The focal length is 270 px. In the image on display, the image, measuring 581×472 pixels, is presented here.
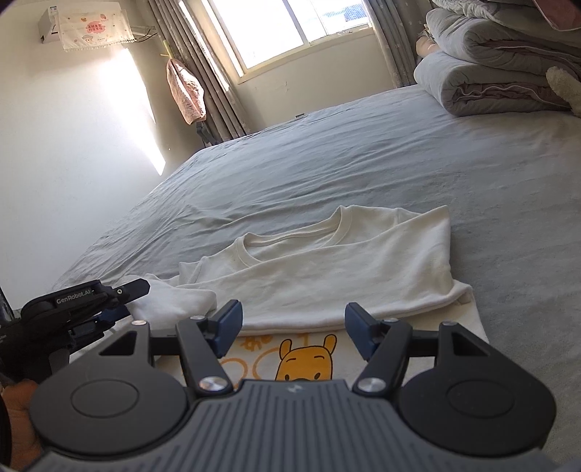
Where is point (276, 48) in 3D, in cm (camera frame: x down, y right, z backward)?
(-182.8, -15.7, -207.8)

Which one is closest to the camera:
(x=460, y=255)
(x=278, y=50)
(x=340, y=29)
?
(x=460, y=255)

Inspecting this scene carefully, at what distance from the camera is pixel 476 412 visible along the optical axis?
40 mm

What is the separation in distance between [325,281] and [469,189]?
217 millimetres

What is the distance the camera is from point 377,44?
175.7 cm

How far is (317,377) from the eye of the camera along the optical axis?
0.177 metres

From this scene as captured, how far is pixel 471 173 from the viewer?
306mm

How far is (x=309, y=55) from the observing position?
198.4cm

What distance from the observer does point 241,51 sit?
214.7 cm

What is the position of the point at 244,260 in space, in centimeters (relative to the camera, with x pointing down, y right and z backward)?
(2.3, -6.2, -34.2)

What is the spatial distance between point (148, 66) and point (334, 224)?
8.935 ft

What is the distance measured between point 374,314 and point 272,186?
41.1 centimetres

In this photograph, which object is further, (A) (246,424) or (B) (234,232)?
(B) (234,232)

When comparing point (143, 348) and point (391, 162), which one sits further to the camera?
point (391, 162)

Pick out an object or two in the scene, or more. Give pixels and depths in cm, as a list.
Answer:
- cream sweatshirt [326,276]: 26.2 cm
- wide grey bed [363,174]: 43.0 cm

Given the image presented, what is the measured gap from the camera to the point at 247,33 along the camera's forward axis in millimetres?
2017

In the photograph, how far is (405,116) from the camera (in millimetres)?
661

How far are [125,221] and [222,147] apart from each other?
2.364 ft
